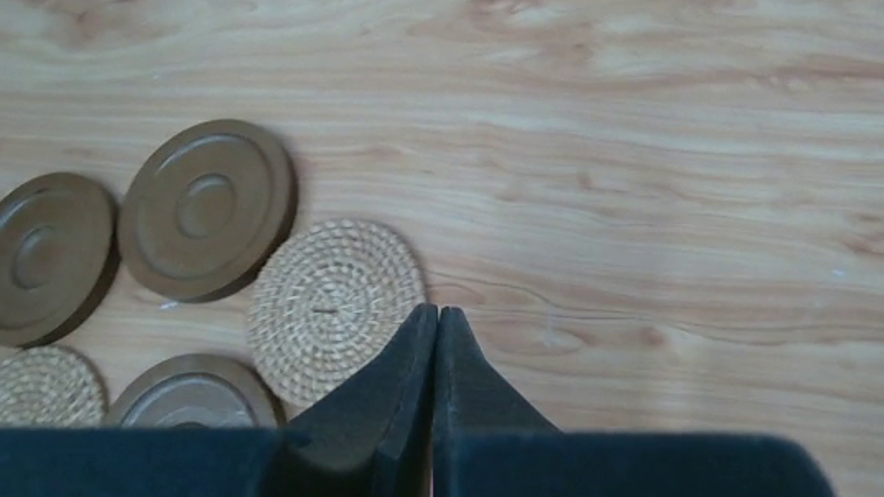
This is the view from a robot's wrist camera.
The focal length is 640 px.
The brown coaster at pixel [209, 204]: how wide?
That'd be about 4.3 inches.
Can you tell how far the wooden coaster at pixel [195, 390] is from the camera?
Depth: 13.0 inches.
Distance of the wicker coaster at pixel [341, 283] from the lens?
That's 12.8 inches.
